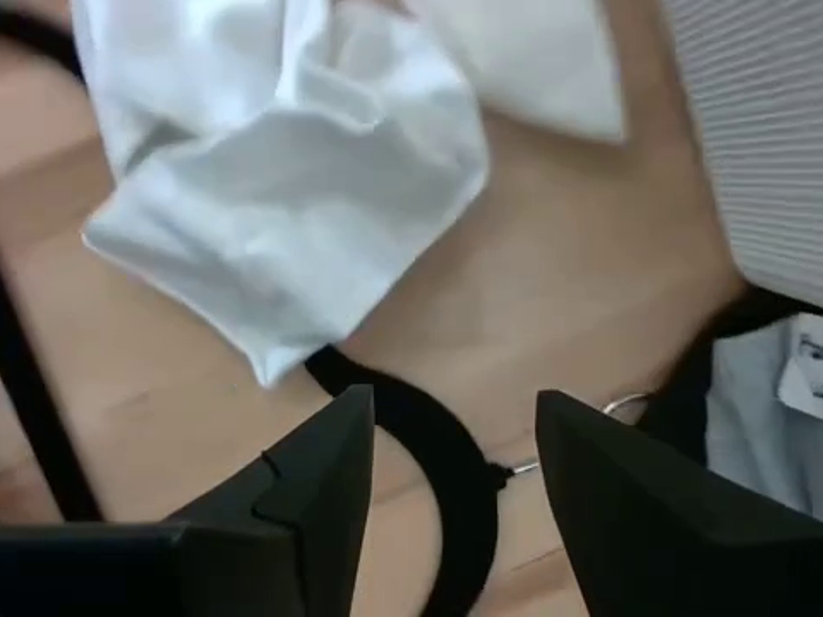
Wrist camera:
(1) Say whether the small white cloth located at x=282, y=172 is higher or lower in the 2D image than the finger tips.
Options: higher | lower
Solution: higher
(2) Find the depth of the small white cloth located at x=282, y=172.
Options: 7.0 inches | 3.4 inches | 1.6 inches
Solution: 7.0 inches
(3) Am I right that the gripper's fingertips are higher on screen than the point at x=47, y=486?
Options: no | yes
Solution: yes
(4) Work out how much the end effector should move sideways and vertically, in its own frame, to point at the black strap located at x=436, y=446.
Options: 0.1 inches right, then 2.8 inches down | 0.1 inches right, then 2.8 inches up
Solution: 0.1 inches right, then 2.8 inches down
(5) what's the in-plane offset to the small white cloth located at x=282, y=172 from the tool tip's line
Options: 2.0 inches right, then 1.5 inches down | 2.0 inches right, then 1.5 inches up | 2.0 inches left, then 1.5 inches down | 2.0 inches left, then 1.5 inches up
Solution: 2.0 inches left, then 1.5 inches up
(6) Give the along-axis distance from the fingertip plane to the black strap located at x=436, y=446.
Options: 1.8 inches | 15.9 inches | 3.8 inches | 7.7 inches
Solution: 3.8 inches
